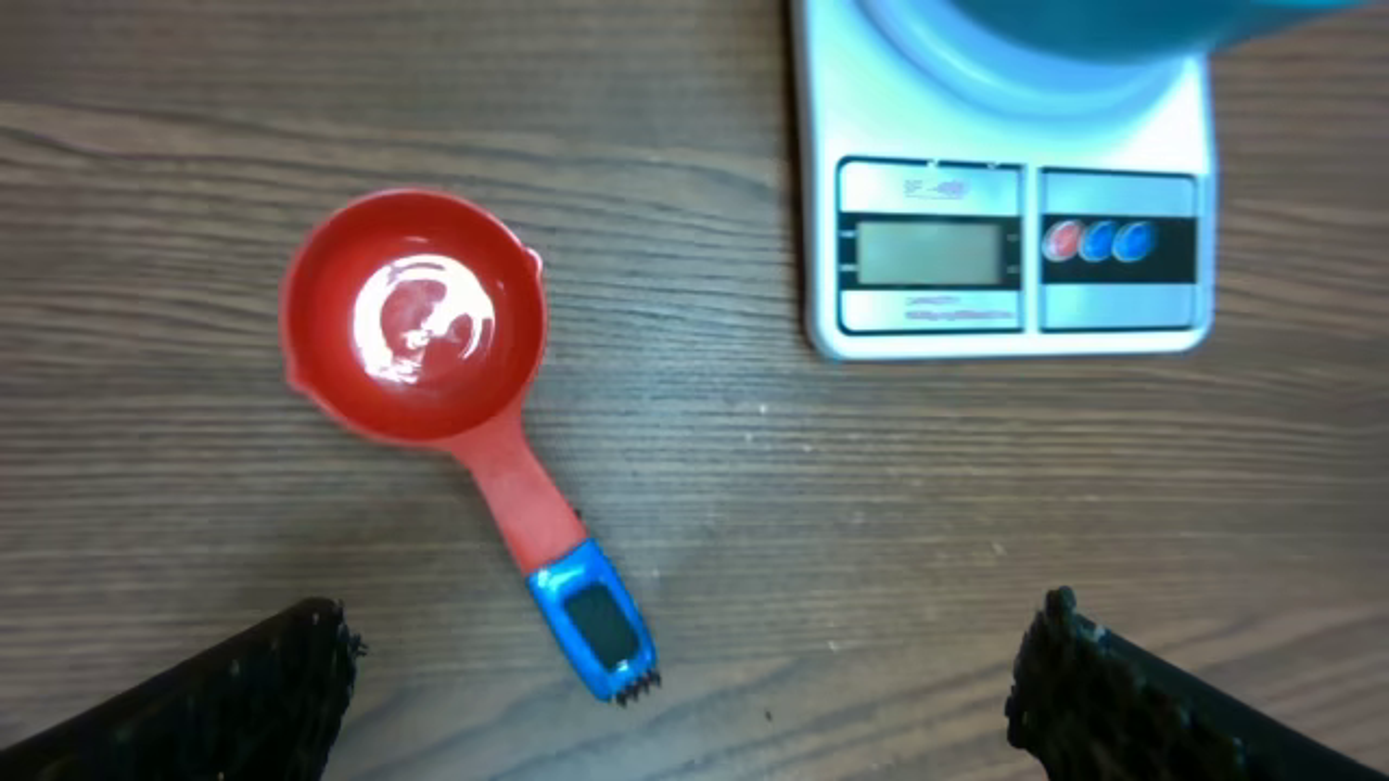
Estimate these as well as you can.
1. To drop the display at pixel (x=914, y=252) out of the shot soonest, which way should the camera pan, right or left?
left
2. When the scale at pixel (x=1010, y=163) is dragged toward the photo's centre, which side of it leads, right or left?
left
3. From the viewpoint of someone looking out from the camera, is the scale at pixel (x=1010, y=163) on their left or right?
right
